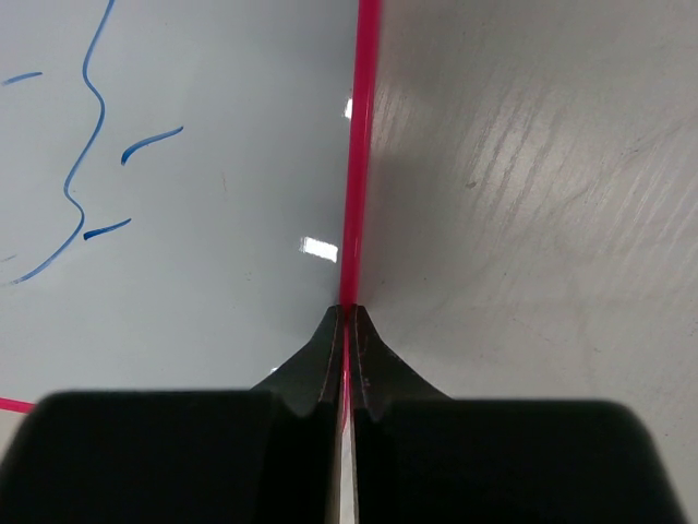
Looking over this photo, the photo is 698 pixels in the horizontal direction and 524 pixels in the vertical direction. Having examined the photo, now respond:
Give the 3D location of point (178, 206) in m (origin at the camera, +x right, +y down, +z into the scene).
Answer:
(-0.061, -0.022, 0.150)

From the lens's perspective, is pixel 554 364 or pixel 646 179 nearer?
pixel 646 179

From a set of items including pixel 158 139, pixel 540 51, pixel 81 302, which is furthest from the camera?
pixel 81 302

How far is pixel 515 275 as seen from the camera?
0.461 feet

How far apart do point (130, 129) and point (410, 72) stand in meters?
0.094

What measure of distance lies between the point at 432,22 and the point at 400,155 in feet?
0.122

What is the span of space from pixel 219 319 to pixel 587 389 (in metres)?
0.138

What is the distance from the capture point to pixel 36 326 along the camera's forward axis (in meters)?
0.181

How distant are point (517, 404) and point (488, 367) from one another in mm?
129

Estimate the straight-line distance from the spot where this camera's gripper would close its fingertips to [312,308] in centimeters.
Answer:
1.5

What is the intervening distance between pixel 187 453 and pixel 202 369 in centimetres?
15.4

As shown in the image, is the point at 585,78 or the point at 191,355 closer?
the point at 585,78

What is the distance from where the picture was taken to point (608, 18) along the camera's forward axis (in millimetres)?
111

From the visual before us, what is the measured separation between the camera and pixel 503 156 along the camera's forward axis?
0.419 feet

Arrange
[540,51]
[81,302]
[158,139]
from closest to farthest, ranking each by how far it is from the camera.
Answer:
[540,51]
[158,139]
[81,302]

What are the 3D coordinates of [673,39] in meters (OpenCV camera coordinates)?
(0.085, -0.060, 0.111)

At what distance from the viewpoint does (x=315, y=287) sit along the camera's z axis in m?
0.153

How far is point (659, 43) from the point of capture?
112mm

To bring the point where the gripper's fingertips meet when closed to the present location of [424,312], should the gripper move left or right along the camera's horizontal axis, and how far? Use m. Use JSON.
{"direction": "right", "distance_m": 0.028}

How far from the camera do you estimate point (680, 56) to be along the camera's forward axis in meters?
0.112

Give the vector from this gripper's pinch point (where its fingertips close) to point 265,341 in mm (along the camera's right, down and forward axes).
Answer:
(-31, 11, 16)

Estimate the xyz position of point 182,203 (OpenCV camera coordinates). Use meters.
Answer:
(-0.059, -0.023, 0.149)

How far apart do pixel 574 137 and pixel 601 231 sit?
1.22 inches

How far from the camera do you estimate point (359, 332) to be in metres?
0.119

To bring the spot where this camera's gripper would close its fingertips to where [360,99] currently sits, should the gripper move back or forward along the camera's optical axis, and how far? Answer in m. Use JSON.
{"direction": "back", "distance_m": 0.022}

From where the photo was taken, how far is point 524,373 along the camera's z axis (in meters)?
0.153

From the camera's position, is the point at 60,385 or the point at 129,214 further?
the point at 60,385
